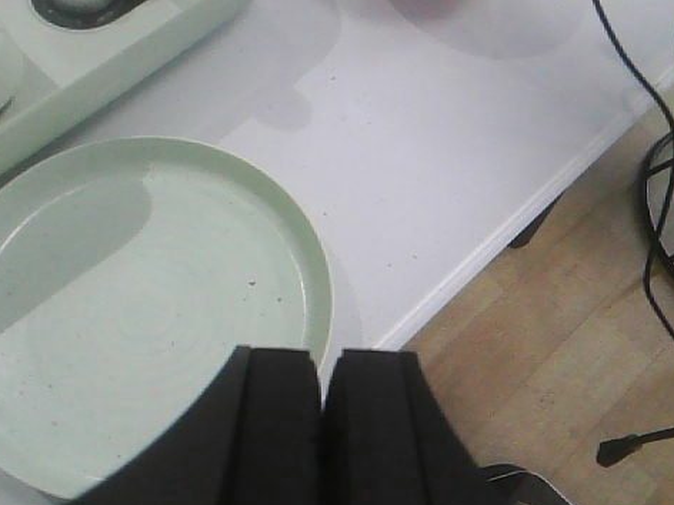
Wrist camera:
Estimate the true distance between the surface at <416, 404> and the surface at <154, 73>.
0.361 m
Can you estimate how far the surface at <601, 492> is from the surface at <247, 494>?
1.215 m
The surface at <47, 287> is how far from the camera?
0.345 m
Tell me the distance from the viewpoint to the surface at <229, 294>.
0.356 m
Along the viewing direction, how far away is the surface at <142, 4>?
0.358 m
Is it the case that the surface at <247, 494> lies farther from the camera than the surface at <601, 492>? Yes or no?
no
